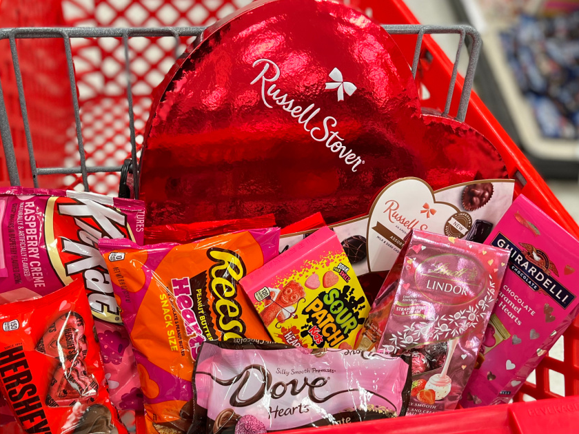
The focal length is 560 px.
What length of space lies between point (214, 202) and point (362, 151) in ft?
0.72

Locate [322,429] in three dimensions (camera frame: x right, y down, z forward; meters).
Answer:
(0.03, 0.19, 0.50)

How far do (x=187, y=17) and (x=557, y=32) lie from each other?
1824 millimetres

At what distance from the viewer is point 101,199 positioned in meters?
0.72

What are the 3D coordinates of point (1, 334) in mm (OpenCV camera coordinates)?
(-348, 142, 664)

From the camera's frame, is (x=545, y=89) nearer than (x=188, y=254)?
No

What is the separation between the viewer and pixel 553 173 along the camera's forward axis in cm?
219

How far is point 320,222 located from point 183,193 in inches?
7.7

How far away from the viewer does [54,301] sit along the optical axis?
0.70 metres

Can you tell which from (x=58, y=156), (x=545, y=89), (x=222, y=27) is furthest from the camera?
(x=545, y=89)

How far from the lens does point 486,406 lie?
20.9 inches

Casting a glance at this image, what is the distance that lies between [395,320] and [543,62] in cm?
206

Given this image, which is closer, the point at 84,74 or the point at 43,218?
the point at 43,218

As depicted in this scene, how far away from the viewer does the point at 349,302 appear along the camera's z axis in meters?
0.77

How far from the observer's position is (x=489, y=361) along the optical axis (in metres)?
0.79

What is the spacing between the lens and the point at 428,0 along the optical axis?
2.71 m

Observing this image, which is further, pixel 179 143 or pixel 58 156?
pixel 58 156

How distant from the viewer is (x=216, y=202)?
793 millimetres

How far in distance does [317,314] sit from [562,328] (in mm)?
311

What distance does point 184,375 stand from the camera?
28.6 inches

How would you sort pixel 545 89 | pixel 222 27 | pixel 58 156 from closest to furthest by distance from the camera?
1. pixel 222 27
2. pixel 58 156
3. pixel 545 89

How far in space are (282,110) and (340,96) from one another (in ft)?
0.26

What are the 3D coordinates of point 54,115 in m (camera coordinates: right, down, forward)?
(-0.57, -0.25, 1.34)
